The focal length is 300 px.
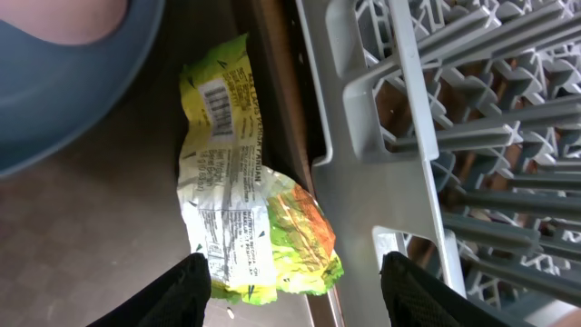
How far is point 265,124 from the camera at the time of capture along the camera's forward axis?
0.615 ft

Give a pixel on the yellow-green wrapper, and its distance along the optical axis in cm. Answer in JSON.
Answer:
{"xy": [231, 209], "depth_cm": 14.3}

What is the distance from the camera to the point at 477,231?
0.157 meters

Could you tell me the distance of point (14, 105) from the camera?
147 mm

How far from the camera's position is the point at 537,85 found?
0.783 feet

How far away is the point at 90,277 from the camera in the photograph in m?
0.157

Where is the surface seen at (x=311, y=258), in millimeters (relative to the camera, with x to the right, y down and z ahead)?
(10, 49, 152)

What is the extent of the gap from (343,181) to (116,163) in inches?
4.95

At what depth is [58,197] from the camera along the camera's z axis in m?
0.153

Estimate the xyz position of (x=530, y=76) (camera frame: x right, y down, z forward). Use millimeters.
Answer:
(192, -70, 235)

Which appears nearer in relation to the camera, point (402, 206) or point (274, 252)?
point (402, 206)

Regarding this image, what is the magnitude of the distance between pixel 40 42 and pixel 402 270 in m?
0.197

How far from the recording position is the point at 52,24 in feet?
0.432

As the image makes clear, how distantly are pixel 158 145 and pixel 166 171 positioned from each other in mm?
15

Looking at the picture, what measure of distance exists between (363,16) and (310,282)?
168 mm

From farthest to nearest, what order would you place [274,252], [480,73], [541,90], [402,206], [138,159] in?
[541,90] > [480,73] > [138,159] > [274,252] > [402,206]

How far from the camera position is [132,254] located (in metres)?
0.164

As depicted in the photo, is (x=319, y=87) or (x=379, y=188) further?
(x=319, y=87)
